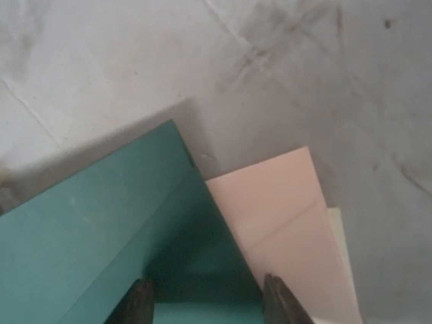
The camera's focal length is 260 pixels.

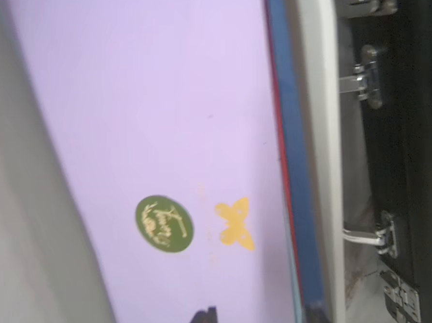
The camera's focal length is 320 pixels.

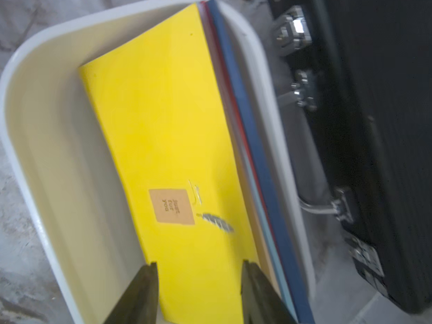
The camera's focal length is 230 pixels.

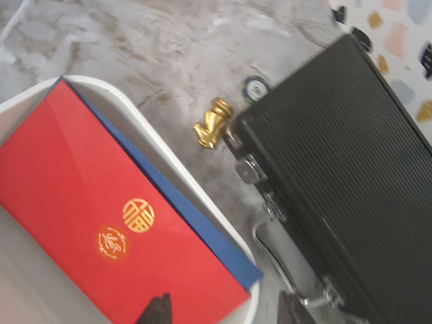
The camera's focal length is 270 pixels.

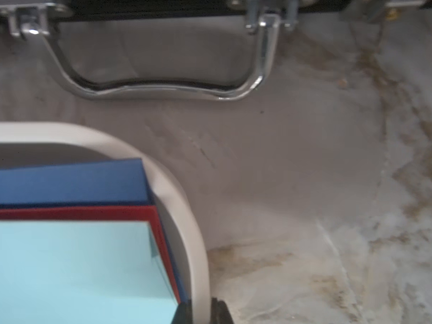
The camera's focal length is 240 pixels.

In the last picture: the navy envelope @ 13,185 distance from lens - 7.0 cm
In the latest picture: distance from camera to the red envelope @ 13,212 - 7.4 cm
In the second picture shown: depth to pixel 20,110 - 16.8 cm
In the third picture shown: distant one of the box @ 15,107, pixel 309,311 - pixel 309,311
